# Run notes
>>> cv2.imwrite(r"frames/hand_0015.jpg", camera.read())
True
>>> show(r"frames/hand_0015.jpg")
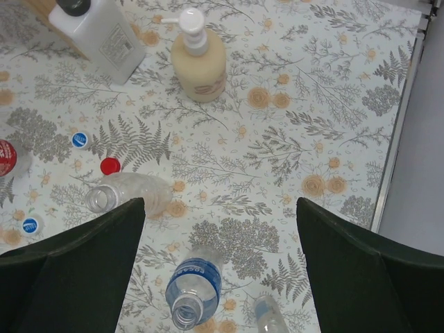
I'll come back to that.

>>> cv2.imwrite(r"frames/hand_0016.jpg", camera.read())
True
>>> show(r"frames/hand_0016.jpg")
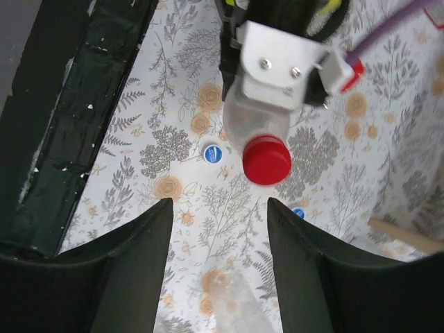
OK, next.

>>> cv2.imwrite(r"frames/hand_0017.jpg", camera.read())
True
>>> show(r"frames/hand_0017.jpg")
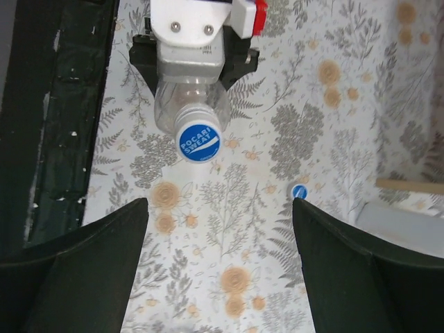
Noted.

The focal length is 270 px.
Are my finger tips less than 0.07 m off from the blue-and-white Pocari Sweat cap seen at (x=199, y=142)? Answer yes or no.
Yes
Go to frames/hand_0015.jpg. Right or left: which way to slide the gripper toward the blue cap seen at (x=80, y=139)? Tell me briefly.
I'm going with left.
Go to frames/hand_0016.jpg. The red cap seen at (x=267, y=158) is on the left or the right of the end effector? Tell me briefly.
Right, I think.
